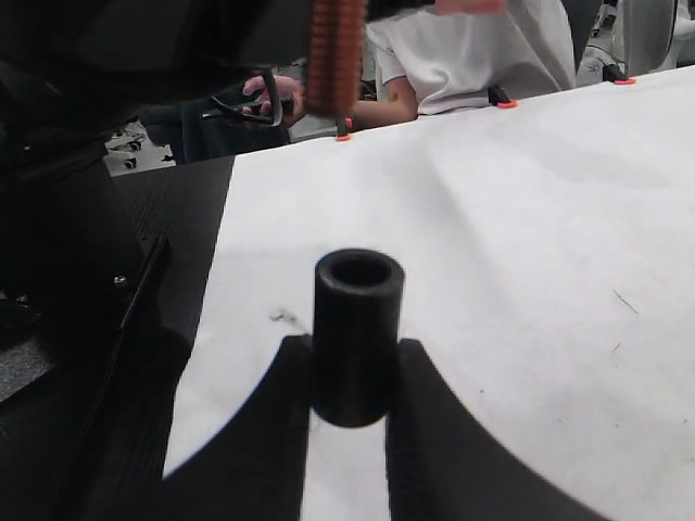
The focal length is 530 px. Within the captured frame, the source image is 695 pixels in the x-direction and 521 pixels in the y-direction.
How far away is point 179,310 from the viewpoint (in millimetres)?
367

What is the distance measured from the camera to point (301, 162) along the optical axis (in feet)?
1.92

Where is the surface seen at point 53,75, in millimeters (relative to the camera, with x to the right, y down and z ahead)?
(-65, -35, 116)

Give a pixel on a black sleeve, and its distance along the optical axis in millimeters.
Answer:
(357,327), 101 millimeters

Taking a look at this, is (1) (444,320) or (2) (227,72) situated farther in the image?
(1) (444,320)

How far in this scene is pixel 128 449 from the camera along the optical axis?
26.5 cm

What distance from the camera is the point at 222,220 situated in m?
0.48

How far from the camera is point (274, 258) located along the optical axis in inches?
16.06

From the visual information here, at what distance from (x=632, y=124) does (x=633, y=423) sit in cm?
37.7

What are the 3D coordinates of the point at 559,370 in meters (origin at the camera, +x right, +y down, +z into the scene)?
(0.101, 0.065, 0.262)

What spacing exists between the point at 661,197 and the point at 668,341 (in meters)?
0.16

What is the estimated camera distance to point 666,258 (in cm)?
32.6

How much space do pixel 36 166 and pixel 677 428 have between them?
37.0 cm

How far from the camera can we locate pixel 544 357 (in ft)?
0.89

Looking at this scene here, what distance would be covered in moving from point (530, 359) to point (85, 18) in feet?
0.81

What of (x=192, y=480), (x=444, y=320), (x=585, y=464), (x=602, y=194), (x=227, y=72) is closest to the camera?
(x=192, y=480)

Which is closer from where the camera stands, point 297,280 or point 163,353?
point 163,353

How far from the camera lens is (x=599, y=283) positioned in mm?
315
